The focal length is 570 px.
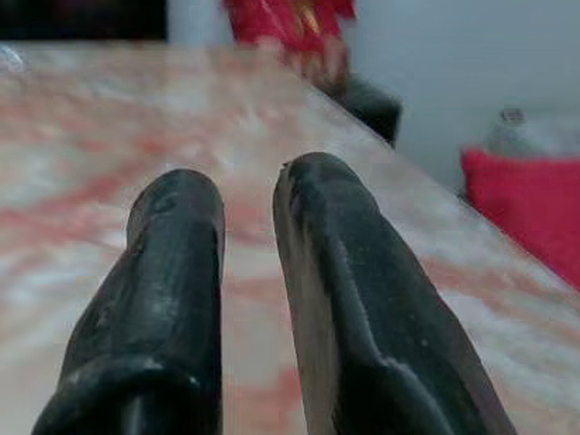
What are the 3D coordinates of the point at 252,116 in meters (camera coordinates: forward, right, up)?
(0.583, -0.039, 0.102)

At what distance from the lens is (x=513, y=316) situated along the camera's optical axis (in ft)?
1.058

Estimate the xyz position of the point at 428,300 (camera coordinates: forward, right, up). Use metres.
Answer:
(0.073, 0.017, -0.011)

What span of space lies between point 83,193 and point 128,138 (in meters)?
0.116

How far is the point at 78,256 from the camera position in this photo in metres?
0.316

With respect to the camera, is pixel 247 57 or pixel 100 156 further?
pixel 247 57

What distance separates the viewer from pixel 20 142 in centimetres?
45.8

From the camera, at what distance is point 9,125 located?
1.613 ft

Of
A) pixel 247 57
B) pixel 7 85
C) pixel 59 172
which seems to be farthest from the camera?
pixel 247 57

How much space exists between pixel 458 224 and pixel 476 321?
0.382 ft

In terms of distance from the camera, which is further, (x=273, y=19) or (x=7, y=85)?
(x=273, y=19)

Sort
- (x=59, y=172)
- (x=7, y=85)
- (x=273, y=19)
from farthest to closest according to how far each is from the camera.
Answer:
(x=273, y=19)
(x=7, y=85)
(x=59, y=172)

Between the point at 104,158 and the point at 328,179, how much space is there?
0.392m

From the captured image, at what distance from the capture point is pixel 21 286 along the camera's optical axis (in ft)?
0.932

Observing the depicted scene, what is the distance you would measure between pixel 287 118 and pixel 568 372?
14.55 inches

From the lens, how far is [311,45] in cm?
115.5

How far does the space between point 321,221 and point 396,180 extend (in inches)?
15.95

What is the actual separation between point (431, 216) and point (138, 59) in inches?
21.74

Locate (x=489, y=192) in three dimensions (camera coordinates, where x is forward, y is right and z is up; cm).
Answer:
(84.3, 28.1, 3.5)

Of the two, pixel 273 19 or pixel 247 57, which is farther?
pixel 273 19

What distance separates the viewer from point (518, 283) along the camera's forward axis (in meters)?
0.353

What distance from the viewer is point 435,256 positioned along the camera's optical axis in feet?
1.212

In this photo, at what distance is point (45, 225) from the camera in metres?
0.342
